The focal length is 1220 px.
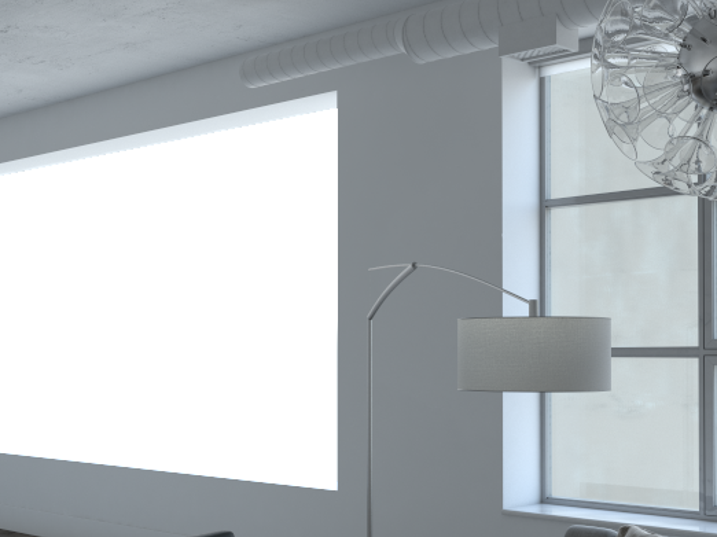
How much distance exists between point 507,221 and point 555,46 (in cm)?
122

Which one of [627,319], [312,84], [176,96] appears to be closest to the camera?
[312,84]

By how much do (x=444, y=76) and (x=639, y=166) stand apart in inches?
157

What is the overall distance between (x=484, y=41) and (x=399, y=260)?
60.2 inches

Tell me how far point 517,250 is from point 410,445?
3.92ft

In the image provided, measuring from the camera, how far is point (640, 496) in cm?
1583

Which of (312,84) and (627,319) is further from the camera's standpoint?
(627,319)

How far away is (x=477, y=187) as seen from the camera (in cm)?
627

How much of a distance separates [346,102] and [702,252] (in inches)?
87.9

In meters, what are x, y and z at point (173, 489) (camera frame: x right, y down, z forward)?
(-1.21, 1.45, 7.89)

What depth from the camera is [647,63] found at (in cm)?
261

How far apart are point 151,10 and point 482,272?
2.29 metres

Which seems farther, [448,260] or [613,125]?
[448,260]

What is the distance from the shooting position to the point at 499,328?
3302mm

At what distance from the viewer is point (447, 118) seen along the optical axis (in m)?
6.44

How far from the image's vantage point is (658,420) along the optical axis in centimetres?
1665

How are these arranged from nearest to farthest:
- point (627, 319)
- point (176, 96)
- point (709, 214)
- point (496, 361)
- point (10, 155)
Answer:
1. point (496, 361)
2. point (709, 214)
3. point (176, 96)
4. point (10, 155)
5. point (627, 319)

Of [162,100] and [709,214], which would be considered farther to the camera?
[162,100]

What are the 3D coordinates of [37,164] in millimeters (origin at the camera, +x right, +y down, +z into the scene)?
(-2539, -824, 9629)

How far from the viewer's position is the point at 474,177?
20.6ft

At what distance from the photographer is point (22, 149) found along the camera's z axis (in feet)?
30.7

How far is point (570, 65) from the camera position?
20.6ft

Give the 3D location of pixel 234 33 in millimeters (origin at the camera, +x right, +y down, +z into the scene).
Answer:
(-722, -1357, 7129)
